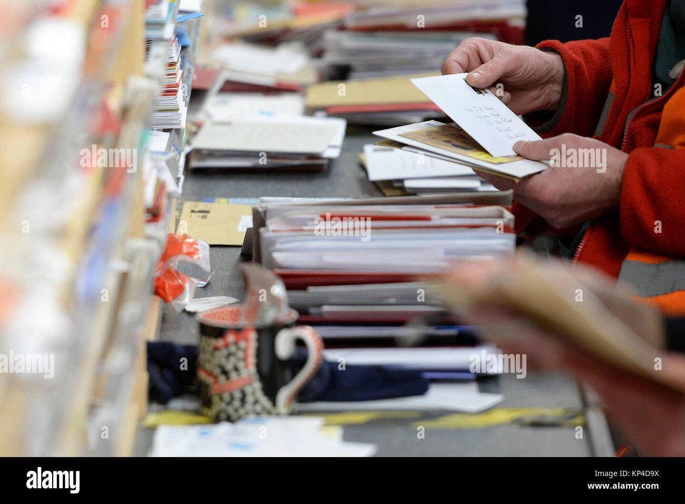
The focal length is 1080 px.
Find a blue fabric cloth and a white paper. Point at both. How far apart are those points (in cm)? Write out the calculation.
Blue fabric cloth: at (312, 391), depth ≈ 102.8 cm
White paper: at (256, 439), depth ≈ 96.5 cm
Gap across the image ≈ 5.9 cm
Depth gap = 102.8 − 96.5 = 6.3 cm
Distance = √(gap across the image² + depth gap²) = √(5.9² + 6.3²) = 8.6 cm
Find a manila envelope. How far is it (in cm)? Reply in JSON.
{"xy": [216, 222], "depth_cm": 147.3}
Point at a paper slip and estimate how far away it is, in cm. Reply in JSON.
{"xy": [424, 401], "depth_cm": 103.9}
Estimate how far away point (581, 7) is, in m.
1.958
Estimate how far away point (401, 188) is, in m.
1.668
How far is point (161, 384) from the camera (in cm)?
102.9
